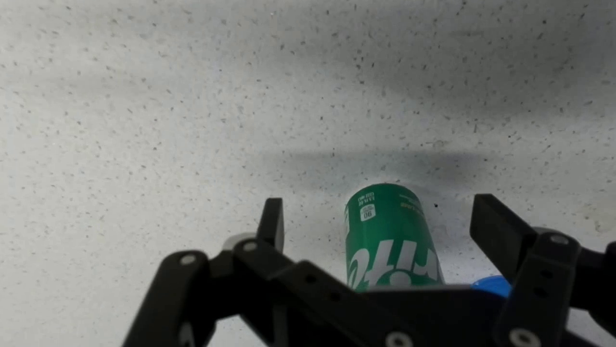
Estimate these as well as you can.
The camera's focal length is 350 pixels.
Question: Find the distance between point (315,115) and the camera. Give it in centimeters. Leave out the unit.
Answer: 21.9

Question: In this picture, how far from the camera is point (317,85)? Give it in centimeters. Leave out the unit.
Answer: 20.7

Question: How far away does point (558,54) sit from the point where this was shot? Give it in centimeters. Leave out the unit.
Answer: 18.8

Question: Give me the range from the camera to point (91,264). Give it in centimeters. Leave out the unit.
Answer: 31.5

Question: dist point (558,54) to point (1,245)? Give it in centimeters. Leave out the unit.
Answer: 43.6

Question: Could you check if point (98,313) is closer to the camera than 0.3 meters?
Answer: No.

